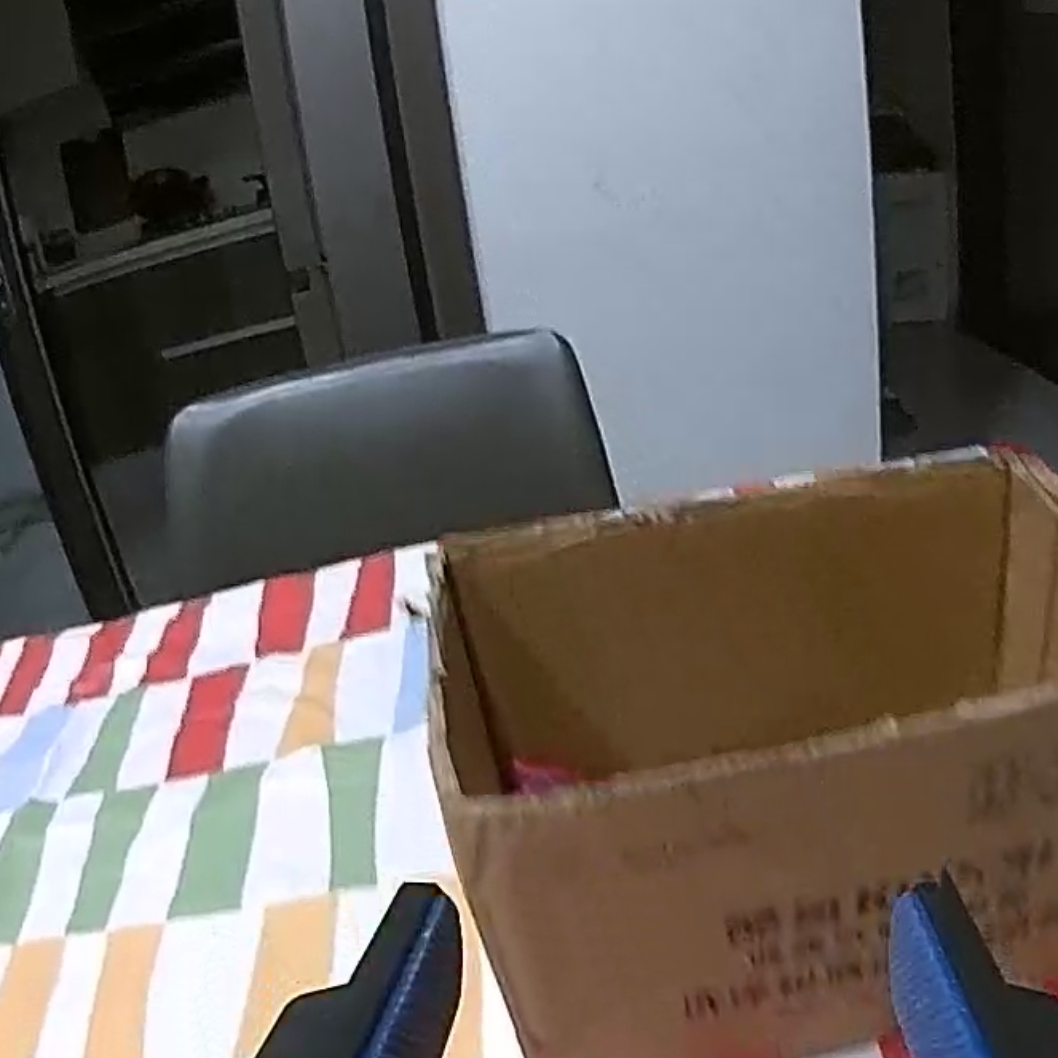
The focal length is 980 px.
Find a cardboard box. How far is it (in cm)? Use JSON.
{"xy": [814, 696], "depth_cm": 40.6}
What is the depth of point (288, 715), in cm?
52.5
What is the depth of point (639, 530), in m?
0.351
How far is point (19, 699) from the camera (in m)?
0.573
